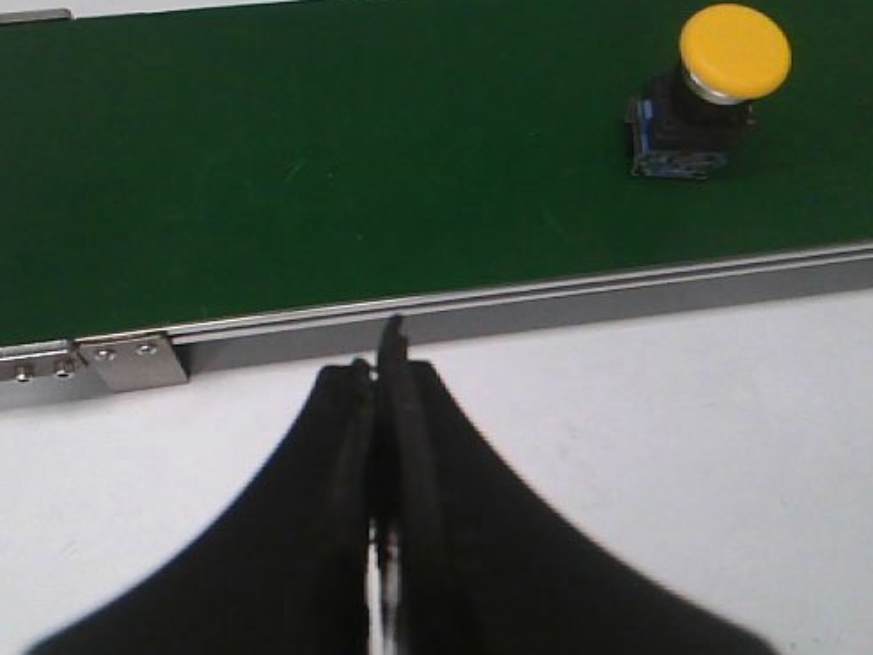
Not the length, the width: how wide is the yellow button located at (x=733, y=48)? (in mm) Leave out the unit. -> 37
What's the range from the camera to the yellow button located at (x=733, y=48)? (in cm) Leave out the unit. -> 31.4
